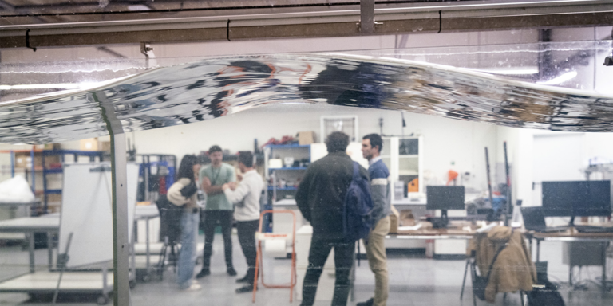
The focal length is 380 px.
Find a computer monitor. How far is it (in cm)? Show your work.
Location: (576, 198)
Endpoints: (543, 199), (610, 198)
Apparent size = sqrt((610 - 543)^2 + (199 - 198)^2) = 67 px
True size ≈ 58.4 cm
Depth = focal length * true size / apparent size = 380 * 58.4 / 67 = 331.2 cm
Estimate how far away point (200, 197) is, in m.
3.457
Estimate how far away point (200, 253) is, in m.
3.532
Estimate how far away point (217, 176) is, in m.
3.471
